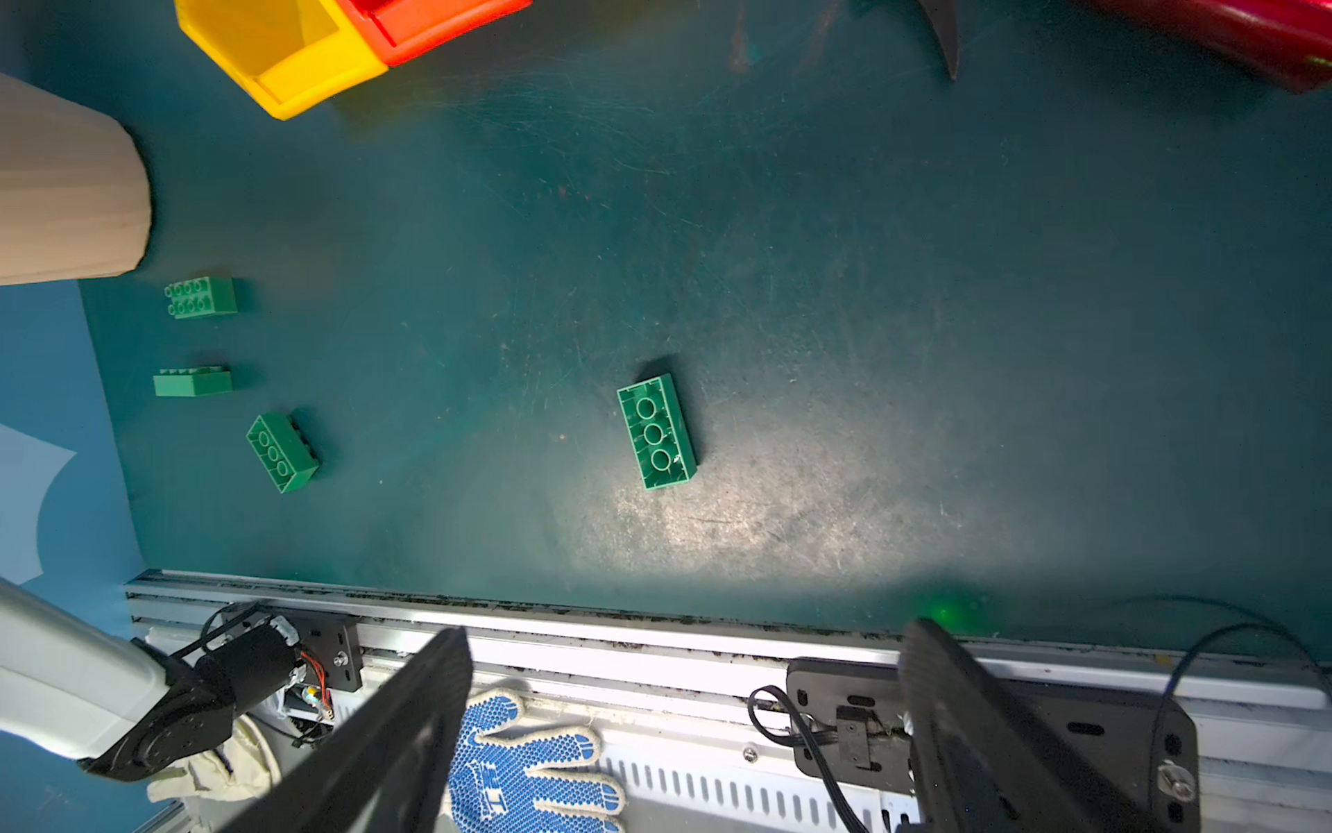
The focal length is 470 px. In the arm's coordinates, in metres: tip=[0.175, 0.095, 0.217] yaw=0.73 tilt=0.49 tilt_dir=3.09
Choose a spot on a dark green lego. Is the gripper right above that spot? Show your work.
Dark green lego: pixel (649, 403)
Going straight down, the gripper lands at: (782, 430)
Gap right in the image: about -0.082 m
Gap up in the image: about 0.014 m
Image right, in the arm's axes = (cos(yaw), sin(yaw)) = (cos(0.73), sin(0.73)) = (0.745, 0.667)
Image up, in the arm's axes = (-sin(yaw), cos(yaw)) = (-0.667, 0.745)
Move = gap right * image right + gap up * image up = -0.082 * (0.745, 0.667) + 0.014 * (-0.667, 0.745) = (-0.070, -0.044) m
Target = tip + move = (0.175, 0.095) + (-0.070, -0.044) = (0.105, 0.051) m
Distance to move = sqrt((-0.070)^2 + (-0.044)^2) = 0.083 m
Lined up (within 0.02 m)? 0.083 >= 0.02, so no
